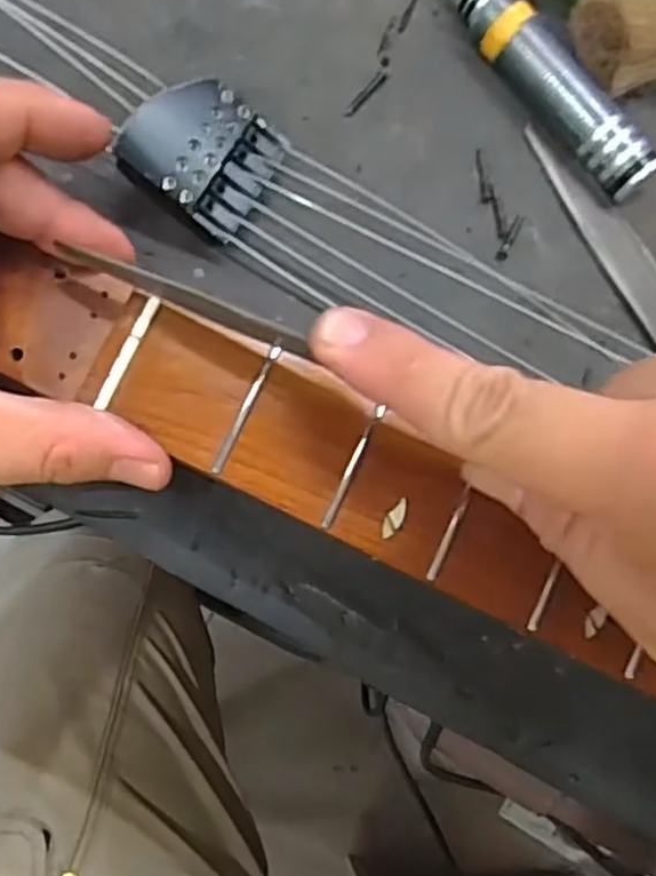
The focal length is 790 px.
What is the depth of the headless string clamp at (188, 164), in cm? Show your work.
Edges: (134, 111), (258, 209)
Actual size ≈ 5.1 cm
Size in the image = √((258 - 134)² + (209 - 111)²) = 158 px
Distance = focal length · actual size / size in the image = 790 · 5.1 / 158 = 25.5 cm
